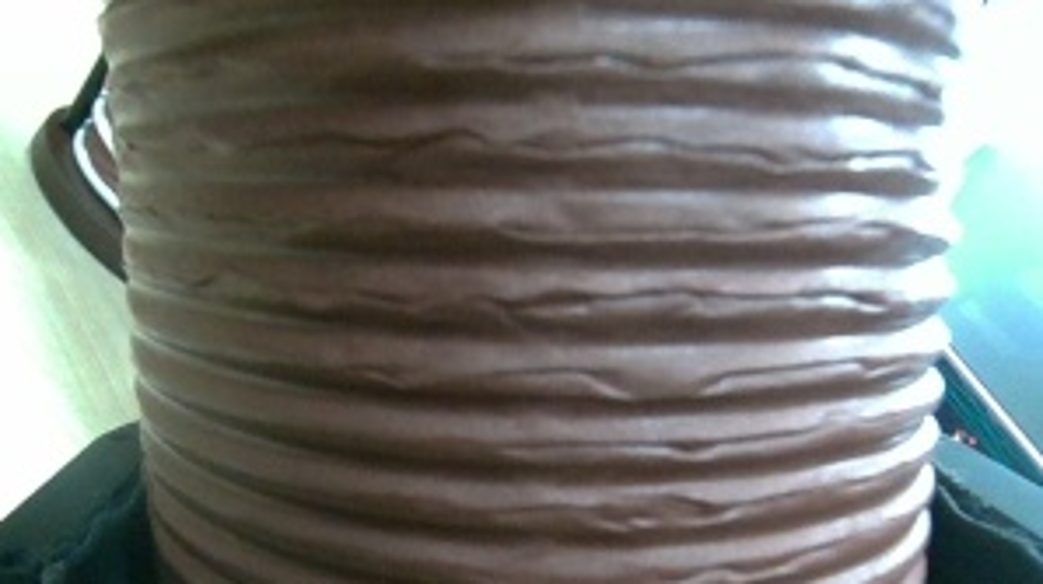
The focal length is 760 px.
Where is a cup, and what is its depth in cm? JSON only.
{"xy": [533, 424], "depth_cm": 5.0}
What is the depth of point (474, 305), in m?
0.049
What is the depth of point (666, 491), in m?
0.052
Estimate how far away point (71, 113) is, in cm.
27.7
